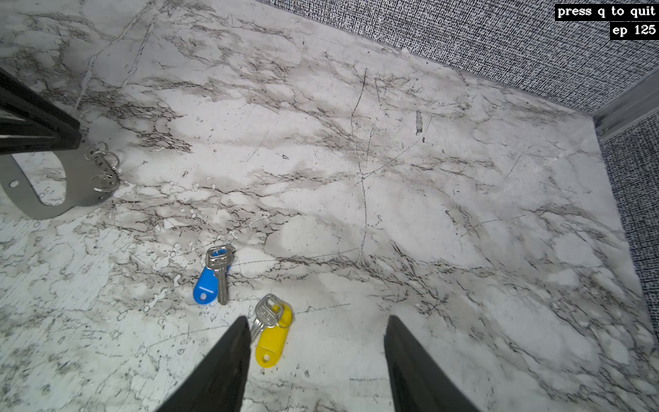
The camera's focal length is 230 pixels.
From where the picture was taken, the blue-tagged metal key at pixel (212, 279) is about twenty-two centimetres away.
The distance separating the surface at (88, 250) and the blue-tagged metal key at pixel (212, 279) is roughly twelve centimetres.
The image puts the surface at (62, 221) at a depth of twenty-three centimetres.
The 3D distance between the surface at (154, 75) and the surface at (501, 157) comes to fifty centimetres.
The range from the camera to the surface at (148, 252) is twenty-three centimetres.
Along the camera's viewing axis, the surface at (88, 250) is twenty-two centimetres out.
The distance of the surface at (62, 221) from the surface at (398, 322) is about thirty-two centimetres.
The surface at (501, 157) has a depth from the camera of thirty-three centimetres.
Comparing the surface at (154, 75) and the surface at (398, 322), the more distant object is the surface at (154, 75).
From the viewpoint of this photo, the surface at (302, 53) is thirty-eight centimetres away.
